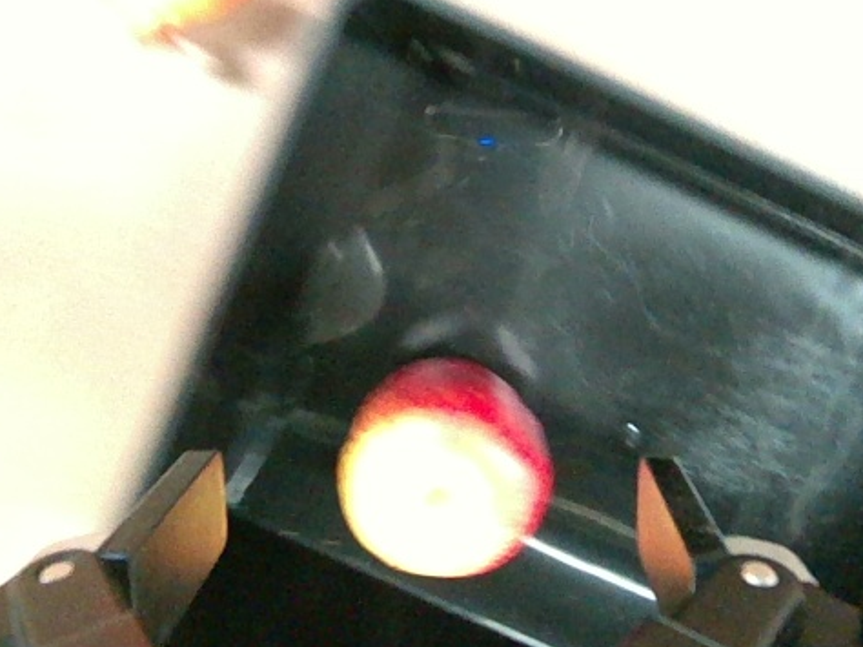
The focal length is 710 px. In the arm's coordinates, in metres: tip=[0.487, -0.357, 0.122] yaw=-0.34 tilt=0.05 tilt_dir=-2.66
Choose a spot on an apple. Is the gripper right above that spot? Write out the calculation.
Apple: pixel (443, 467)
Going straight down, the gripper lands at: (461, 337)
Offset right in the image ≈ -0.002 m
Offset up in the image ≈ -0.023 m
Image right, in the arm's axes = (cos(yaw), sin(yaw)) = (cos(-0.34), sin(-0.34)) = (0.943, -0.333)
Image up, in the arm's axes = (-sin(yaw), cos(yaw)) = (0.333, 0.943)
Move = offset right × image right + offset up × image up = -0.002 × (0.943, -0.333) + (-0.023) × (0.333, 0.943) = (-0.010, -0.021) m
Goal = tip + move = (0.487, -0.357) + (-0.010, -0.021) = (0.477, -0.378) m
Length of the move = √((-0.010)² + (-0.021)²) = 0.023 m
Lined up (within 0.02 m)? 0.023 ≥ 0.02, so no
